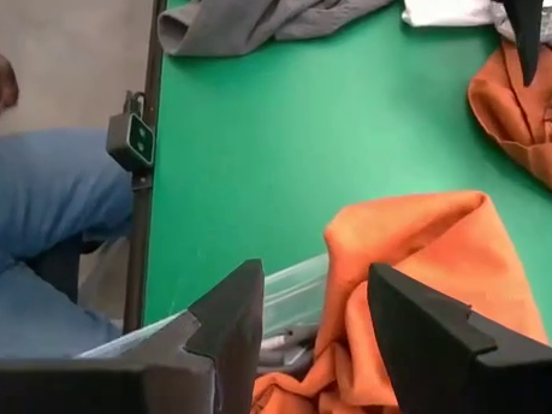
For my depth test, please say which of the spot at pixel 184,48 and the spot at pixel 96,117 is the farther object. The spot at pixel 96,117
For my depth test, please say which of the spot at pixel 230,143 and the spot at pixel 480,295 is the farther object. The spot at pixel 230,143
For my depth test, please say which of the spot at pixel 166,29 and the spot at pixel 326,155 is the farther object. The spot at pixel 166,29
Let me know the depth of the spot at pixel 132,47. 79.5 inches
